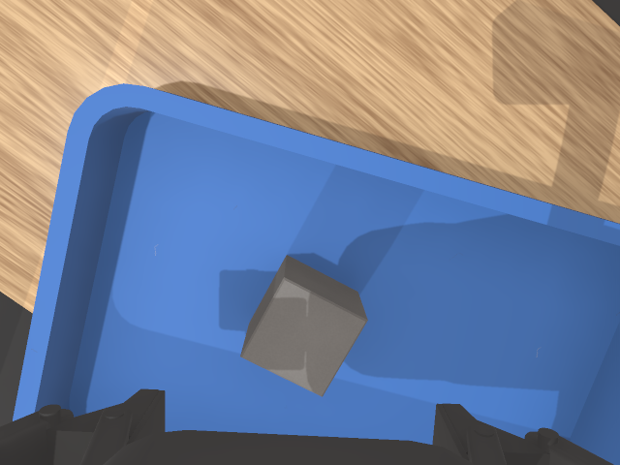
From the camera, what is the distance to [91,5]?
214mm

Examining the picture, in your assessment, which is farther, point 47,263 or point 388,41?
point 388,41

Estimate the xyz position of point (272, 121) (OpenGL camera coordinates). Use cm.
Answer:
(-1.6, 4.8, -22.5)

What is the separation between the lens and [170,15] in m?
0.216

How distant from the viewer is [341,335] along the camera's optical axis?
0.664ft

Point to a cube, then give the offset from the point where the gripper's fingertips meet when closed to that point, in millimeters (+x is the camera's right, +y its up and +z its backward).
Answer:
(304, 326), offset (1, 17, -61)

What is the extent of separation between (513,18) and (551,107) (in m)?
0.041

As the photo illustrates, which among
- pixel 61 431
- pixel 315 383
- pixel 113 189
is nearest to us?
pixel 61 431

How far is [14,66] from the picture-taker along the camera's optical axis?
0.718ft

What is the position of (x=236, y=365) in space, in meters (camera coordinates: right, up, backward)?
(-0.035, -0.063, -0.244)

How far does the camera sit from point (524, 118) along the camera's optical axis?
0.744ft

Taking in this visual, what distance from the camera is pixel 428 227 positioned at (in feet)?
0.763

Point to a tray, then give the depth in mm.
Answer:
(219, 236), 232 mm

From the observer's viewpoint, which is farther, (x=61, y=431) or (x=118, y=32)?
(x=118, y=32)

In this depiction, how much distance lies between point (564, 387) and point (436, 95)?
153mm

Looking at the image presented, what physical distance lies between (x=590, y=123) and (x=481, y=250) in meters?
0.073

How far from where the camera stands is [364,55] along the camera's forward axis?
0.220m

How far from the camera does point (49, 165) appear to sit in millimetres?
227

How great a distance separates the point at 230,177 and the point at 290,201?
28 mm
